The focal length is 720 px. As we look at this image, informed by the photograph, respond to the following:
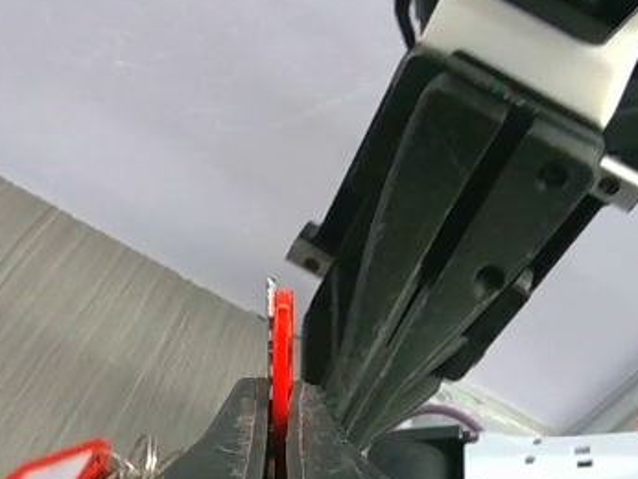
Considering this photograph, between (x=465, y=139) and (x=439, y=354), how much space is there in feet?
0.196

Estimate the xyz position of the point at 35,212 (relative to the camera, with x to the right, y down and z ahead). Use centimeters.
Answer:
(-25.4, -2.4, 64.0)

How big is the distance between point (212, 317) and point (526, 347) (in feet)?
1.058

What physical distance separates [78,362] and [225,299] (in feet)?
0.608

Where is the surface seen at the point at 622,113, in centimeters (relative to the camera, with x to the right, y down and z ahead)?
(10.4, -4.3, 25.9)

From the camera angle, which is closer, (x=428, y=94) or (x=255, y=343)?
(x=428, y=94)

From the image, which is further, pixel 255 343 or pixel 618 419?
pixel 618 419

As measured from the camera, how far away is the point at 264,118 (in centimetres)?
66.4

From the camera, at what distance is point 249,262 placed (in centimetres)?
73.7

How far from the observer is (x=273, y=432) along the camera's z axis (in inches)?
4.83

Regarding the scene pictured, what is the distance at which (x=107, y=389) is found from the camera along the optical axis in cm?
52.7

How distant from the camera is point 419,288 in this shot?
0.679 ft

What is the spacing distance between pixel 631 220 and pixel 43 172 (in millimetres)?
551

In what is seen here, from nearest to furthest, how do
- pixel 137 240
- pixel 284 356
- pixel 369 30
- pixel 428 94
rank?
pixel 284 356, pixel 428 94, pixel 369 30, pixel 137 240

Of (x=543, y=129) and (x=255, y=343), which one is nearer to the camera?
(x=543, y=129)

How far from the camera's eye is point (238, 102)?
0.659 m

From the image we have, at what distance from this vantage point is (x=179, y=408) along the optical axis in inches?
21.65

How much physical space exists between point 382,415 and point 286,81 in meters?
0.484

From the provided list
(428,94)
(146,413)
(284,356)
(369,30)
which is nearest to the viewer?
(284,356)

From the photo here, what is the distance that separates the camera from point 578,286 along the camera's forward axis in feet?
2.302

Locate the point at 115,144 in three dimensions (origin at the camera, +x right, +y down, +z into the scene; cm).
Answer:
(-19.5, -9.0, 69.2)

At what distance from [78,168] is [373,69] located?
301 millimetres

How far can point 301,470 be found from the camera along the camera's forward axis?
0.306 ft
